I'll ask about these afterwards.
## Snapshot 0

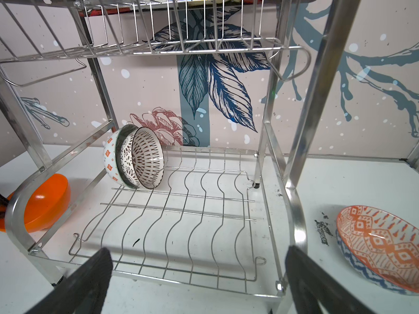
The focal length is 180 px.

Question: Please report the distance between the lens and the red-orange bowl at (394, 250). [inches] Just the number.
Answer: 11.2

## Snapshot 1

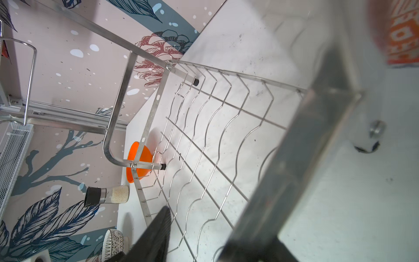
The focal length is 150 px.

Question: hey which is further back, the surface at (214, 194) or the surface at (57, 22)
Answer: surface at (57, 22)

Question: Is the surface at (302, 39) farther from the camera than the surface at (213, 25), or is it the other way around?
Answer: surface at (213, 25)

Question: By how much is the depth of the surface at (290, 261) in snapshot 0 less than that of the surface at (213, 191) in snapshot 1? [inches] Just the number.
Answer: 6.6

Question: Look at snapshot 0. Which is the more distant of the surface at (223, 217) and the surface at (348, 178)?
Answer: surface at (348, 178)

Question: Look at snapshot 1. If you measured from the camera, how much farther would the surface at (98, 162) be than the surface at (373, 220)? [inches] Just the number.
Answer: 22.6

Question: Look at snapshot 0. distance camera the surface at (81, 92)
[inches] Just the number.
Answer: 20.2

